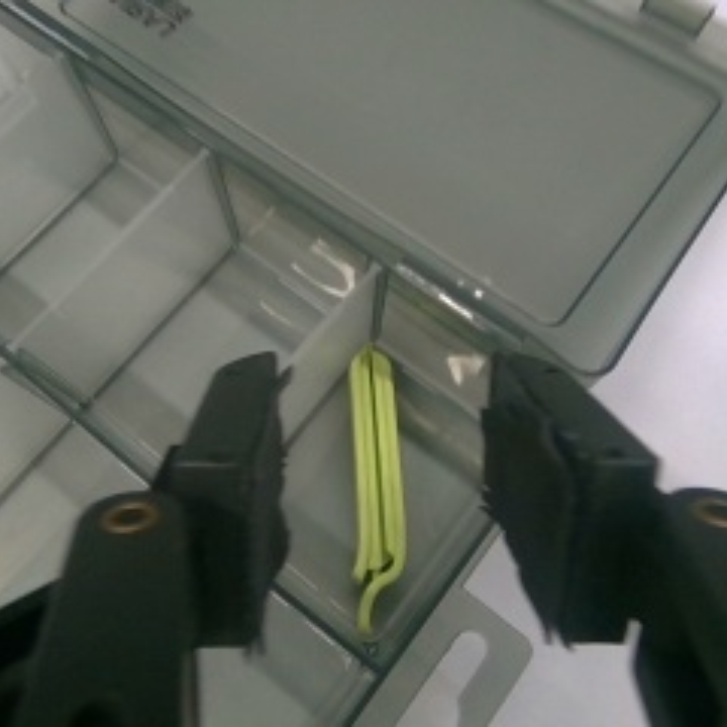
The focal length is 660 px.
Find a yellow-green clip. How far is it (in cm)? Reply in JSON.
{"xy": [377, 474], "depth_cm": 15.6}
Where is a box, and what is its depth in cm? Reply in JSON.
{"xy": [431, 128], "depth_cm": 19.2}
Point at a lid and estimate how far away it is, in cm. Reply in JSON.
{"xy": [525, 131], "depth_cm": 19.2}
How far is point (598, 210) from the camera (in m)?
0.18
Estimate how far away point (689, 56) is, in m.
0.20
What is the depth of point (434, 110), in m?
0.20
